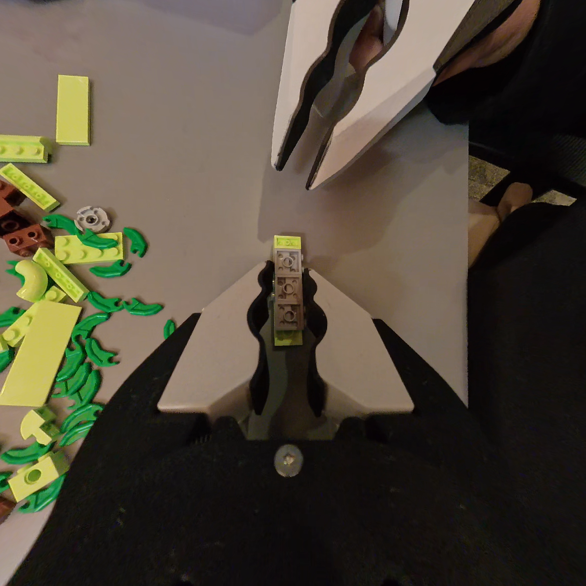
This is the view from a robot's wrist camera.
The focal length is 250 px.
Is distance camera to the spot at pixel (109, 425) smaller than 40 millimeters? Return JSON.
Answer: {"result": false}
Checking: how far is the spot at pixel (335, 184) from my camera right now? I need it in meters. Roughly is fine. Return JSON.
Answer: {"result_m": 0.18}
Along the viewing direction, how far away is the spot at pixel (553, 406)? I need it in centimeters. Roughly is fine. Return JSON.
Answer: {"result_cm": 13}
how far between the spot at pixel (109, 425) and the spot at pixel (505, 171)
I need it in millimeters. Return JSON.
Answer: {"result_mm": 1575}
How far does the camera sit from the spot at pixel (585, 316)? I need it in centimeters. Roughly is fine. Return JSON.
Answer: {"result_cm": 13}
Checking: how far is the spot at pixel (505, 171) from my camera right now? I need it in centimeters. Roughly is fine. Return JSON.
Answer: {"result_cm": 112}
